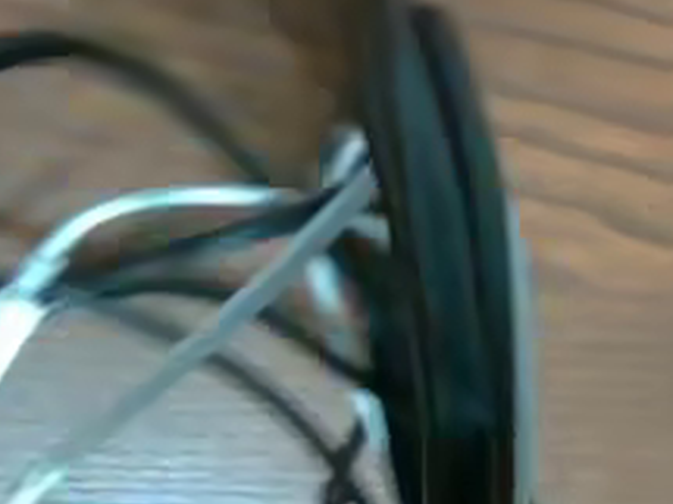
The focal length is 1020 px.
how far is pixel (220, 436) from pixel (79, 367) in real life 3.7 cm
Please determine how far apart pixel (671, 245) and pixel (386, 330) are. 8.4 cm
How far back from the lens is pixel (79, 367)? 24.6 cm
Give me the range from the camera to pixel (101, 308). 24.6 cm
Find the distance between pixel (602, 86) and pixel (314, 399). 11.1 cm
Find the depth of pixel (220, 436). 25.4 cm
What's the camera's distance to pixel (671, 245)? 27.3 cm
